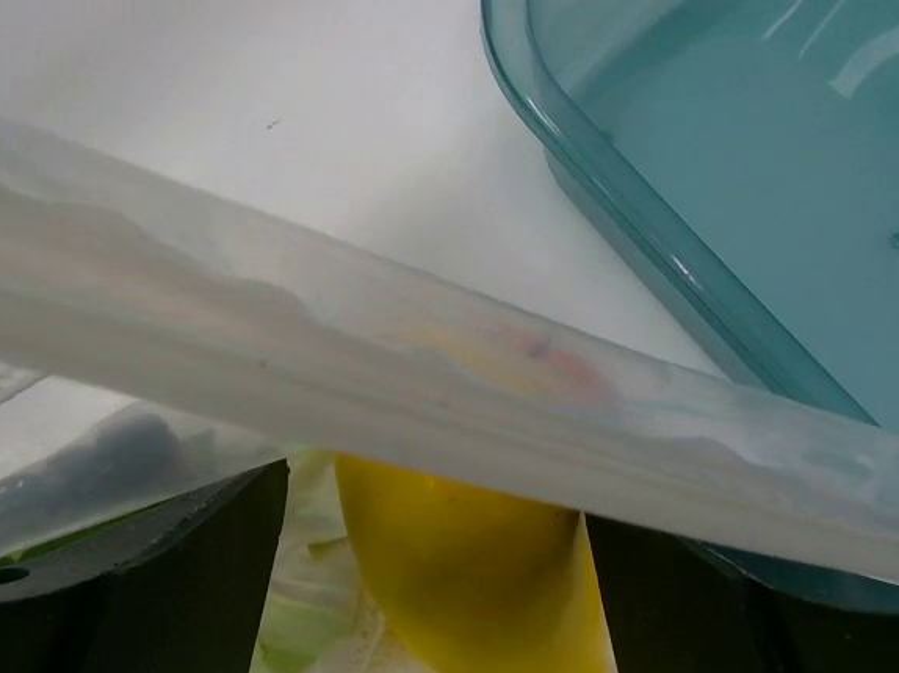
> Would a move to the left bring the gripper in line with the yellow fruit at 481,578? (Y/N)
N
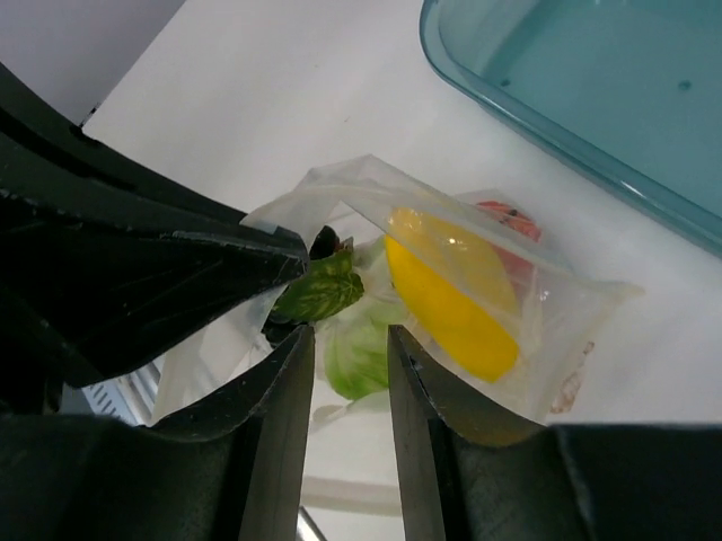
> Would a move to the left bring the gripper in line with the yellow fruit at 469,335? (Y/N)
N
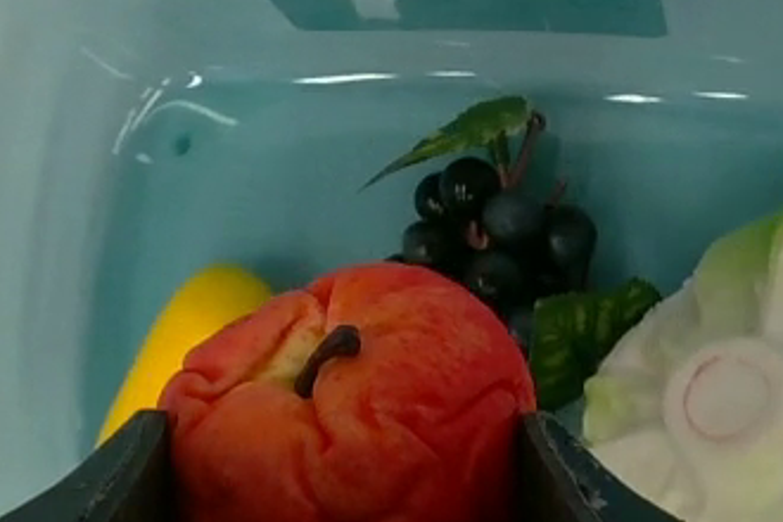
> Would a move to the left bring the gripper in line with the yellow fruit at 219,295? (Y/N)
Y
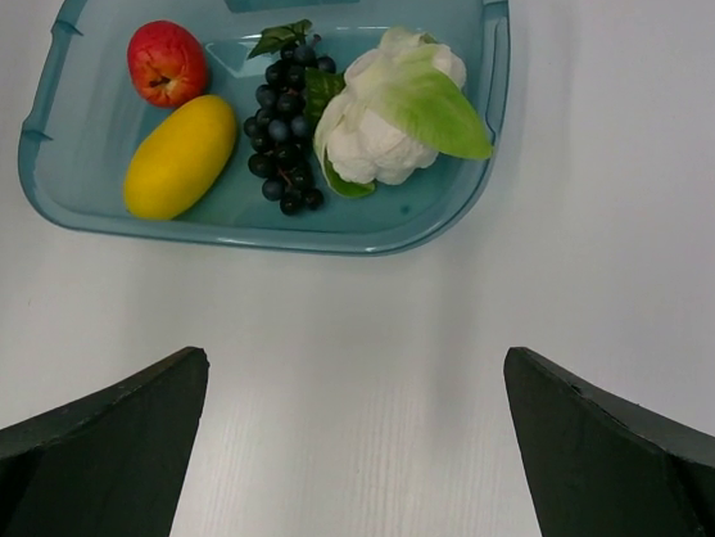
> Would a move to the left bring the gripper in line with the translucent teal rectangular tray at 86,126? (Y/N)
Y
